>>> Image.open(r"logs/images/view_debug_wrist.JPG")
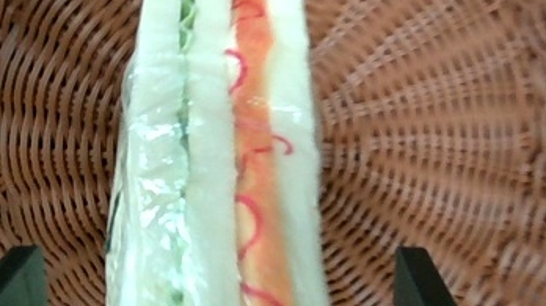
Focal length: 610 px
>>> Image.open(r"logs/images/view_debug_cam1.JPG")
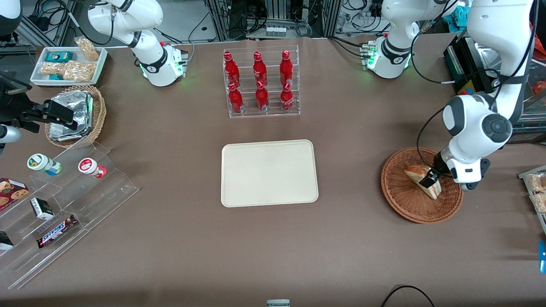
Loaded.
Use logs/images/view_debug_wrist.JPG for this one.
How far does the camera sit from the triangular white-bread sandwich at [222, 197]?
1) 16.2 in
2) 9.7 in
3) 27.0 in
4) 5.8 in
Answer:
4
